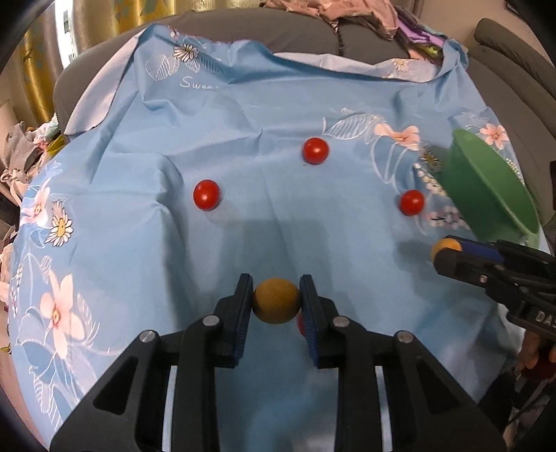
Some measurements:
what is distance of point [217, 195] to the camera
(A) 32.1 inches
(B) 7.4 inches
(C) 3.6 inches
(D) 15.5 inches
(B) 7.4 inches

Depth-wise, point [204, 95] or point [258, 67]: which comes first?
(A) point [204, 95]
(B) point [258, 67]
(A) point [204, 95]

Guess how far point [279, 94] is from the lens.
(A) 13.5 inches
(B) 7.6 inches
(A) 13.5 inches

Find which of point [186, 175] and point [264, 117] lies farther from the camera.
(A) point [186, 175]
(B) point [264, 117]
(B) point [264, 117]

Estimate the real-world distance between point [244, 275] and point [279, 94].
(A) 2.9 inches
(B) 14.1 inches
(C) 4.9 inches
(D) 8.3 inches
(B) 14.1 inches

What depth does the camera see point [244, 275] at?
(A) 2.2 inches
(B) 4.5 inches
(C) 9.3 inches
(B) 4.5 inches

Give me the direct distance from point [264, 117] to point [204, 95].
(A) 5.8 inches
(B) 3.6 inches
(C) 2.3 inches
(A) 5.8 inches

